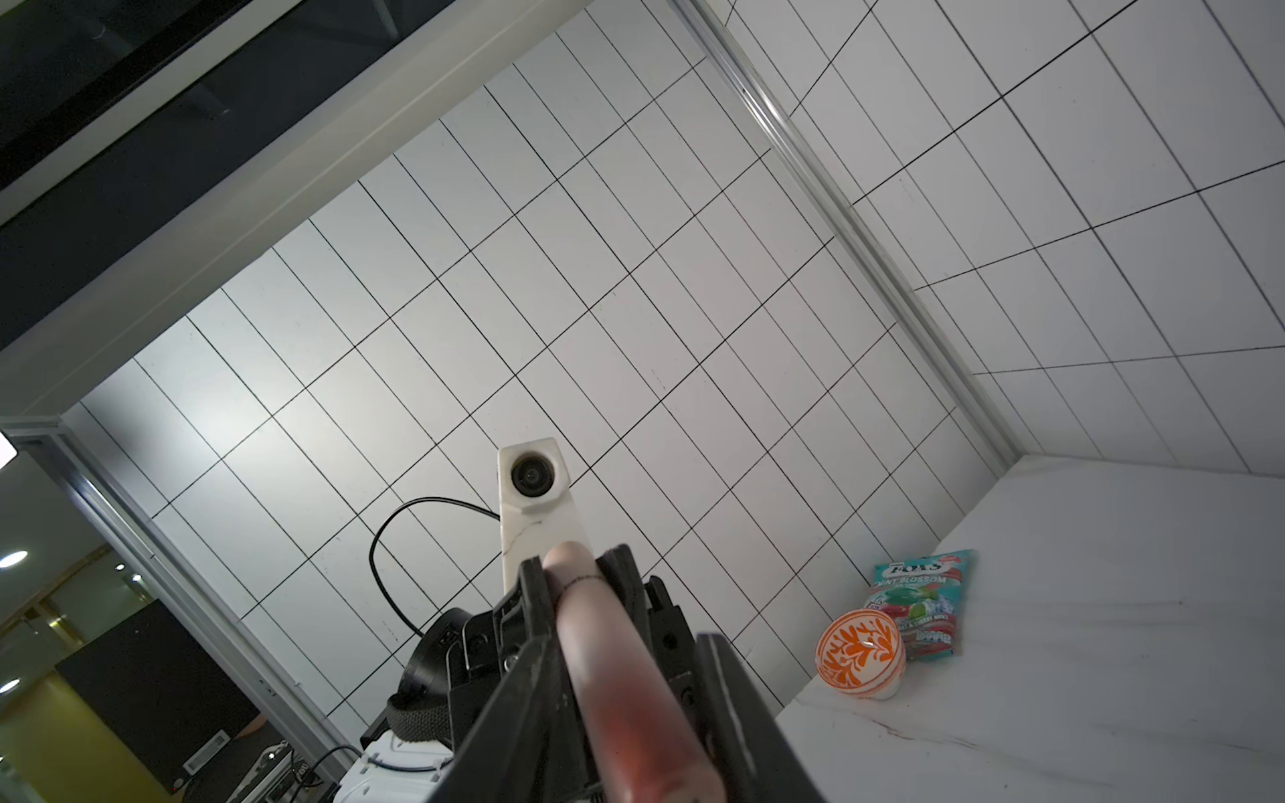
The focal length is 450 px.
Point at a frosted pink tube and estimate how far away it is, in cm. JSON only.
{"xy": [653, 762], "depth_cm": 7.5}
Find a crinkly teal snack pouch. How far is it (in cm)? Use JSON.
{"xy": [917, 587], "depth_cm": 62.4}
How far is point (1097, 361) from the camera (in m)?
0.55
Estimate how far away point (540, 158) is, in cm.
67.2
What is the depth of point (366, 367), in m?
0.63
